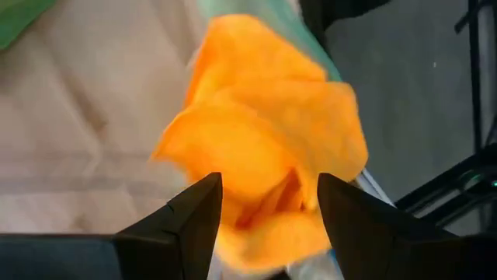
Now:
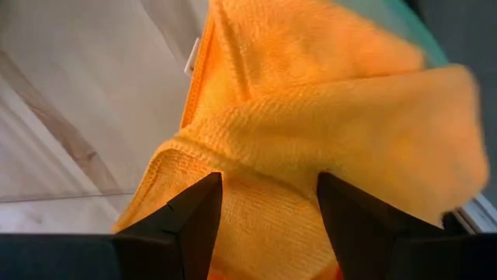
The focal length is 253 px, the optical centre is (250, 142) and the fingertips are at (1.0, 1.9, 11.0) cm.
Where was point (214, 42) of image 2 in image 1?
[209, 51]
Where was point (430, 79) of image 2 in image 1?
[330, 88]
